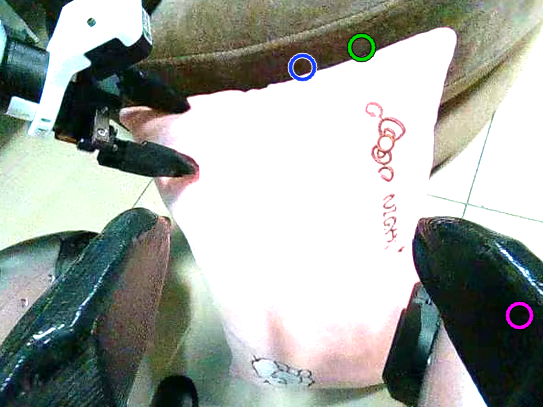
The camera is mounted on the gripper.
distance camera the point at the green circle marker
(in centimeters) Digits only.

30.0

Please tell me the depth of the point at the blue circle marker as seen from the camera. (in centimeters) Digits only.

30.5

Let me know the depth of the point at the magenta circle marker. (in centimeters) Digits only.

6.6

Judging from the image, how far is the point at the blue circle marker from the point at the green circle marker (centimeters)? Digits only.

5.0

